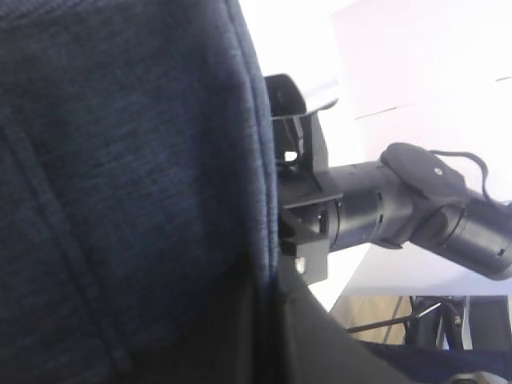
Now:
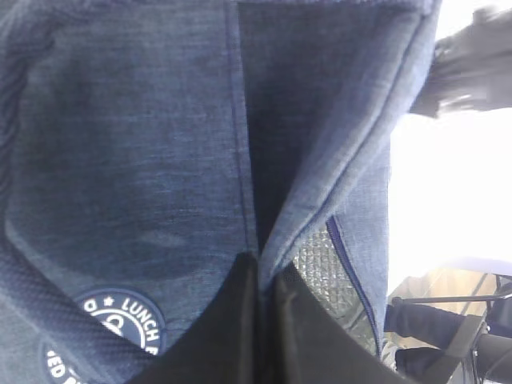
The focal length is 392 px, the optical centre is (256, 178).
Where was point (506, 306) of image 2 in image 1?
[421, 325]
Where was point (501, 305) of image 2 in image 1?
[416, 324]
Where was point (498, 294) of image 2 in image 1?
[414, 313]
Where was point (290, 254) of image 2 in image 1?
moved
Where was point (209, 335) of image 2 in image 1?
on the gripper
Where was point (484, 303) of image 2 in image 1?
[402, 325]
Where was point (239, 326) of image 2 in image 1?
on the gripper
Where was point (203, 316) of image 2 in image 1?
on the gripper
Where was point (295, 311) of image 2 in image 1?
on the gripper
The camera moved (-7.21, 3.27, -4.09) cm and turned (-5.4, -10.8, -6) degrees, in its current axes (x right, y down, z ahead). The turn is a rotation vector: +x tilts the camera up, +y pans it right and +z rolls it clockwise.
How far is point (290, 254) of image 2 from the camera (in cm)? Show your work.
Match in image 1: it moved, so can't triangulate
Depth ≈ 10.0 cm
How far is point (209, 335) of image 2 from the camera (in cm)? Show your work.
Match in image 1: it moves with the camera, so can't triangulate
Depth ≈ 7.5 cm
